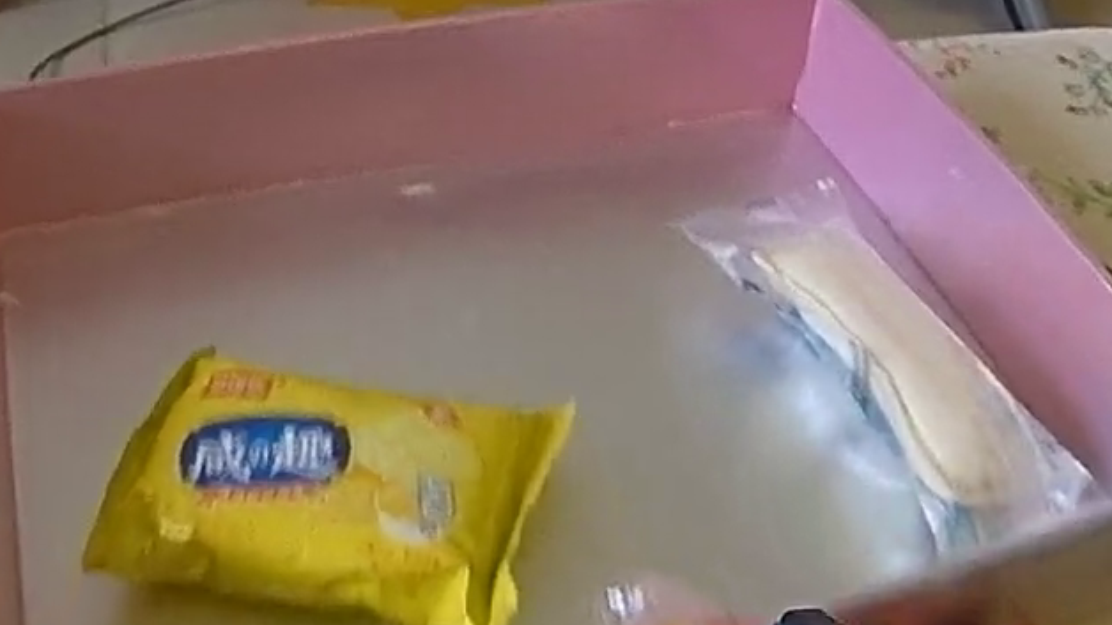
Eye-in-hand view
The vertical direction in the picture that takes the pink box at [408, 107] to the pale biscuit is down.
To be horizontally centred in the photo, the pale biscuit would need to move left.
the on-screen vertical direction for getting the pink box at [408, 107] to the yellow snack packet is down
